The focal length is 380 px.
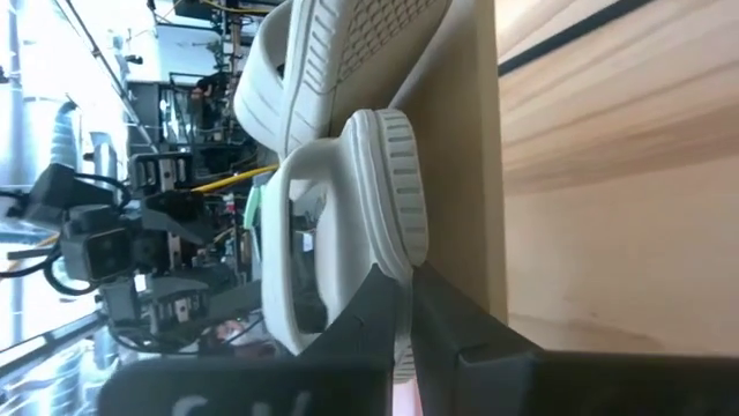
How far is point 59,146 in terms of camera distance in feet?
13.040

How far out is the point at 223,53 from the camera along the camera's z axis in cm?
461.5

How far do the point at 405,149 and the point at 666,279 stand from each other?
23.3cm

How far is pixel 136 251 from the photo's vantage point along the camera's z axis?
36.3cm

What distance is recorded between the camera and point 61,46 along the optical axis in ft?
13.199

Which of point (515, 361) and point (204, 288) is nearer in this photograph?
point (515, 361)

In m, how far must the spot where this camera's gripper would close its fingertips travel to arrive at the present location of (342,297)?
0.027

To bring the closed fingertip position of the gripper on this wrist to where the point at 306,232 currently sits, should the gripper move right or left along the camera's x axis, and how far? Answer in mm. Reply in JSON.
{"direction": "left", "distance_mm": 33}

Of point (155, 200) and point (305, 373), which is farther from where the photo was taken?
point (155, 200)

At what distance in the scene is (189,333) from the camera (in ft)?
1.319

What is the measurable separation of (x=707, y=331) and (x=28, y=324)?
15.183 ft

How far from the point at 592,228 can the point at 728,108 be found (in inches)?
4.32

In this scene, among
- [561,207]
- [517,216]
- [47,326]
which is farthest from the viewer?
[47,326]

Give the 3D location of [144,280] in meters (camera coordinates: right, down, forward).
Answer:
(-0.219, 0.069, 0.366)

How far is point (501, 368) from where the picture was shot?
4.9cm

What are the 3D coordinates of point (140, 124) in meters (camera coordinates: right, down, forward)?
(-2.801, -1.066, 4.589)

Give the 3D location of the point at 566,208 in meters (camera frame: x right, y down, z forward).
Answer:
(0.165, -0.001, 0.306)

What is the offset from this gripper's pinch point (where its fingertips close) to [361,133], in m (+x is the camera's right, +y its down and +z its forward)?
(-0.012, -0.041, 0.002)

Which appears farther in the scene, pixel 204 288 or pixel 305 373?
pixel 204 288

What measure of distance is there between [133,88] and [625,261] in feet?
17.728

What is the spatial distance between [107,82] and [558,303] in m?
5.398

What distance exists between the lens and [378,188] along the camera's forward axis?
0.350 feet

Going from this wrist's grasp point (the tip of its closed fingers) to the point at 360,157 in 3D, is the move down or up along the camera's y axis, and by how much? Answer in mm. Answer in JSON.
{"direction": "up", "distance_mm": 34}

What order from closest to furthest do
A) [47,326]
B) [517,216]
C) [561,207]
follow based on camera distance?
[561,207], [517,216], [47,326]

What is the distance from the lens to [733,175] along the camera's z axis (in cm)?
20.5

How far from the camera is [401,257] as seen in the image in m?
0.101

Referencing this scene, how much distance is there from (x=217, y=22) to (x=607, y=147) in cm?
488.1
